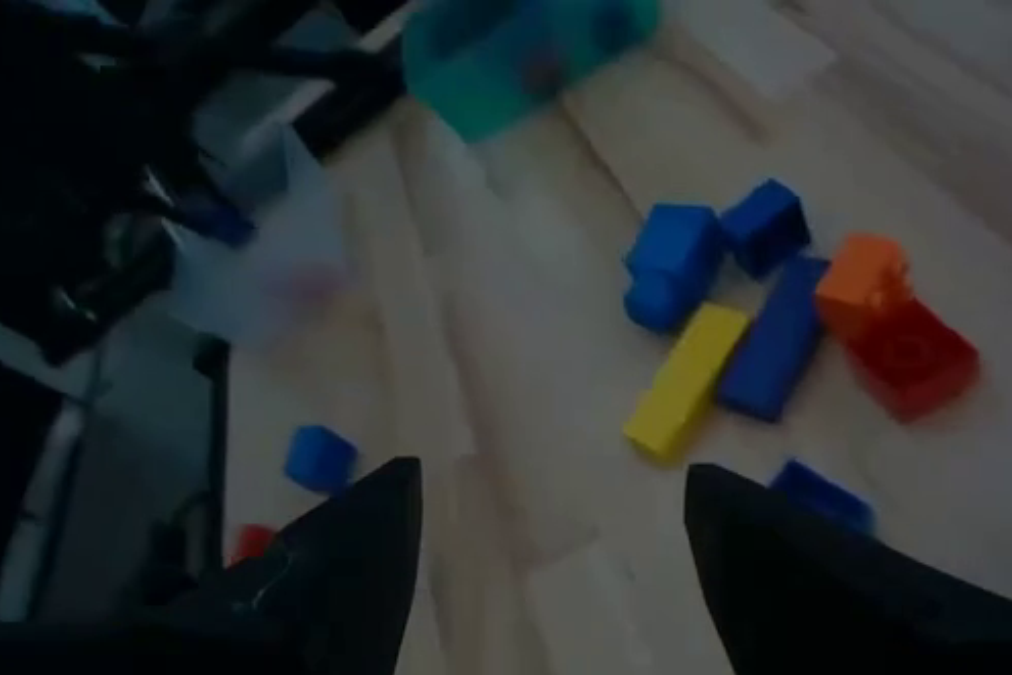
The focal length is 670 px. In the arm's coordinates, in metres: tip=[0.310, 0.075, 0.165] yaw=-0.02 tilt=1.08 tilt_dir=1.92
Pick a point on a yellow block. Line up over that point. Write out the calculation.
Yellow block: pixel (677, 399)
Where the gripper would land: (806, 668)
Offset right in the image ≈ -0.024 m
Offset up in the image ≈ 0.111 m
Image right, in the arm's axes = (cos(yaw), sin(yaw)) = (cos(-0.02), sin(-0.02)) = (1.000, -0.020)
Image up, in the arm's axes = (-sin(yaw), cos(yaw)) = (0.020, 1.000)
Move = offset right * image right + offset up * image up = -0.024 * (1.000, -0.020) + 0.111 * (0.020, 1.000) = (-0.022, 0.111) m
Goal = tip + move = (0.310, 0.075) + (-0.022, 0.111) = (0.288, 0.186) m
Length of the move = sqrt((-0.022)^2 + 0.111^2) = 0.113 m
Lined up to begin with (within 0.02 m)? 0.113 >= 0.02, so no
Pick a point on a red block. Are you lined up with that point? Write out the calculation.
Red block: pixel (912, 358)
Where the gripper would land: (806, 668)
Offset right in the image ≈ 0.065 m
Offset up in the image ≈ 0.094 m
Image right, in the arm's axes = (cos(yaw), sin(yaw)) = (cos(-0.02), sin(-0.02)) = (1.000, -0.020)
Image up, in the arm's axes = (-sin(yaw), cos(yaw)) = (0.020, 1.000)
Move = offset right * image right + offset up * image up = 0.065 * (1.000, -0.020) + 0.094 * (0.020, 1.000) = (0.067, 0.093) m
Goal = tip + move = (0.310, 0.075) + (0.067, 0.093) = (0.377, 0.168) m
Length of the move = sqrt(0.067^2 + 0.093^2) = 0.115 m
Lined up (within 0.02 m)? 0.115 >= 0.02, so no
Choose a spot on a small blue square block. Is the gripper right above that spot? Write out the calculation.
Small blue square block: pixel (317, 463)
Where the gripper would land: (806, 668)
Offset right in the image ≈ -0.230 m
Offset up in the image ≈ 0.126 m
Image right, in the arm's axes = (cos(yaw), sin(yaw)) = (cos(-0.02), sin(-0.02)) = (1.000, -0.020)
Image up, in the arm's axes = (-sin(yaw), cos(yaw)) = (0.020, 1.000)
Move = offset right * image right + offset up * image up = -0.230 * (1.000, -0.020) + 0.126 * (0.020, 1.000) = (-0.227, 0.131) m
Goal = tip + move = (0.310, 0.075) + (-0.227, 0.131) = (0.083, 0.206) m
Length of the move = sqrt((-0.227)^2 + 0.131^2) = 0.262 m
Lined up (within 0.02 m)? 0.262 >= 0.02, so no
